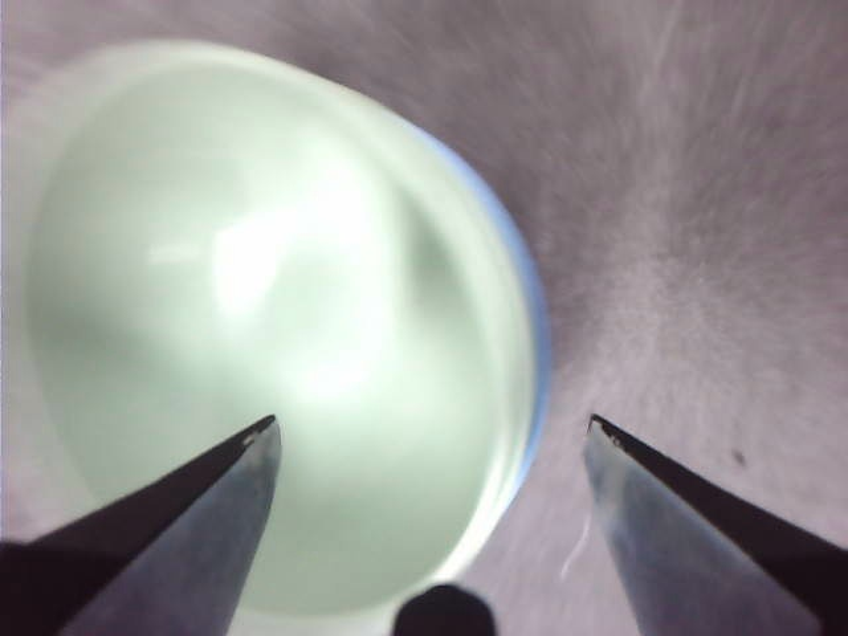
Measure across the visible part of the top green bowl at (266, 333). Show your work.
Actual span ≈ 15.3 cm
Edges: (9, 339), (539, 339)
Apparent span = 539 - 9 = 530 px
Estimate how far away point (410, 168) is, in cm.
17.6
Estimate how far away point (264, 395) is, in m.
0.199
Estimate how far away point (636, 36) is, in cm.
17.1
